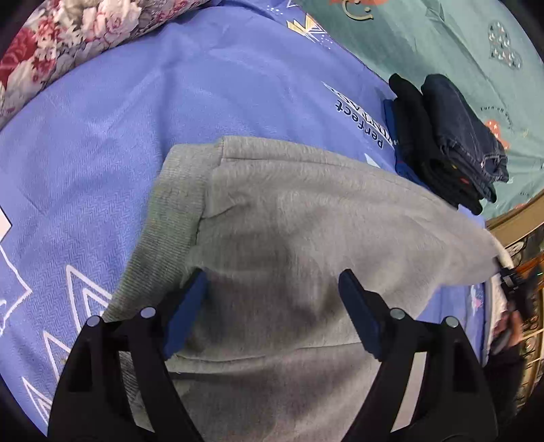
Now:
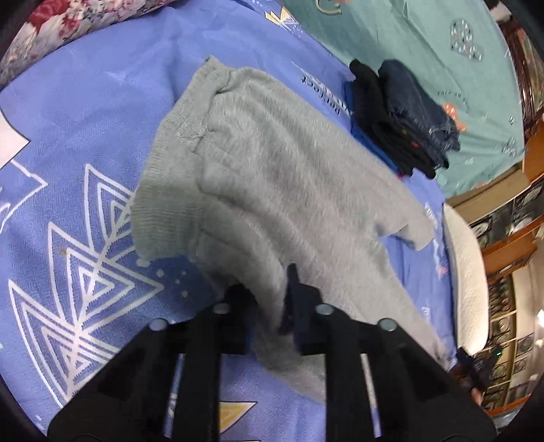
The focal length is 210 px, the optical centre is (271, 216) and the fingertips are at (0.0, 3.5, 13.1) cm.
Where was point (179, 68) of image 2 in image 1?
[172, 109]
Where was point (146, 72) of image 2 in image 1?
[131, 120]
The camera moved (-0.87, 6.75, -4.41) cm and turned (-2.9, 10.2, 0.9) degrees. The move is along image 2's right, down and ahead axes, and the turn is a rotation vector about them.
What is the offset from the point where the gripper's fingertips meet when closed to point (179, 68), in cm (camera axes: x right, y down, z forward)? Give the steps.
Same point in image 1: (172, 109)
Lens distortion: too large to triangulate
Estimated depth ≈ 18.3 cm
Right of the camera ≈ -11.0 cm
Down from the camera ≈ -17.5 cm
From the fingertips = (right, down, depth) - fingertips = (-11.0, -17.5, 18.3) - (0.0, 3.5, 13.1) = (-11.0, -21.0, 5.2) cm
Would the fingertips close on that exact spot? no
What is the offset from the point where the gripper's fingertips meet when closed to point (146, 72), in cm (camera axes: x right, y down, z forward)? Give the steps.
Same point in image 1: (131, 120)
Lens distortion: too large to triangulate
Estimated depth ≈ 15.6 cm
Right of the camera ≈ -13.7 cm
Down from the camera ≈ -15.7 cm
From the fingertips = (right, down, depth) - fingertips = (-13.7, -15.7, 15.6) - (0.0, 3.5, 13.1) = (-13.7, -19.2, 2.5) cm
Would the fingertips close on that exact spot? no
